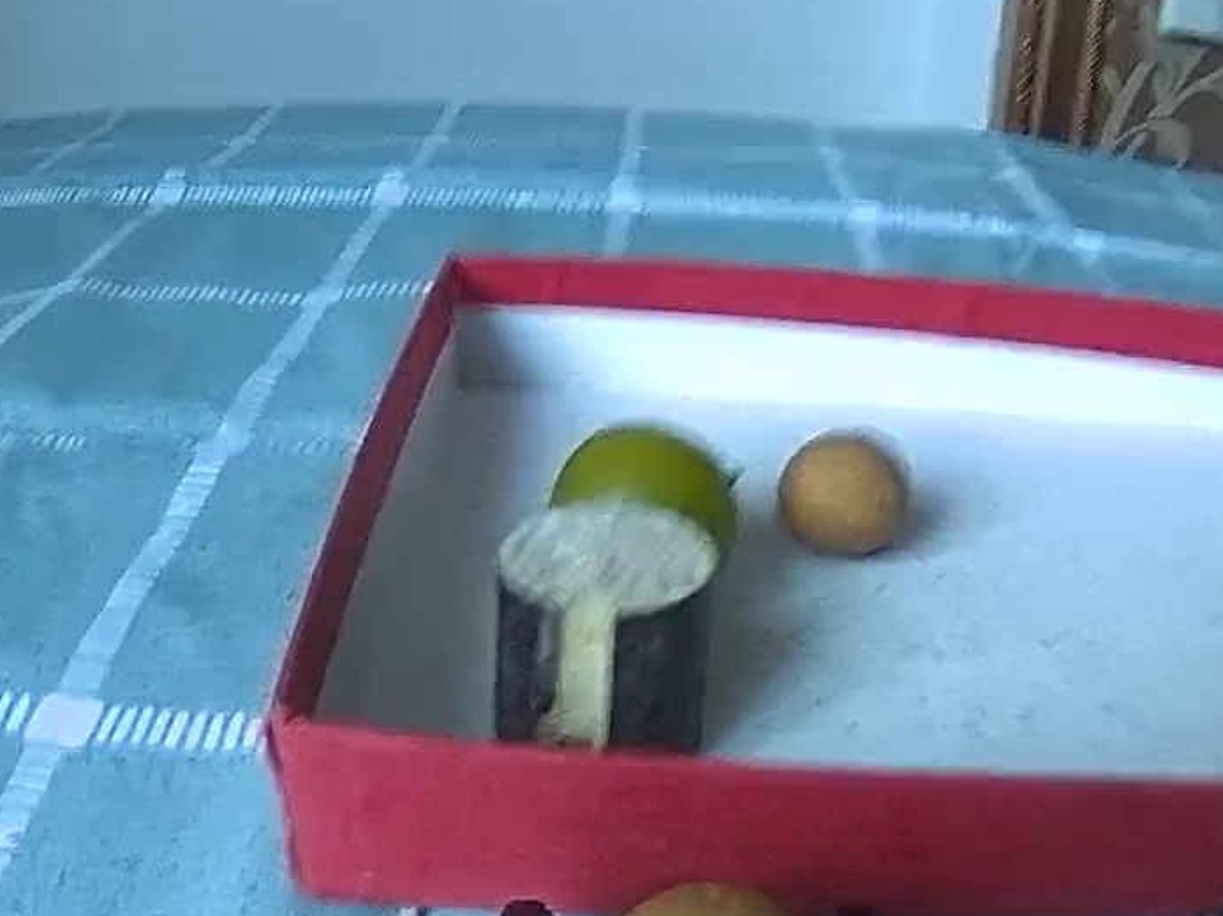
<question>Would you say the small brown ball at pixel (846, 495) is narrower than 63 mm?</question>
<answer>yes</answer>
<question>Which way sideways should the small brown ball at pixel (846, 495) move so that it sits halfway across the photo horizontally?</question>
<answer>left</answer>
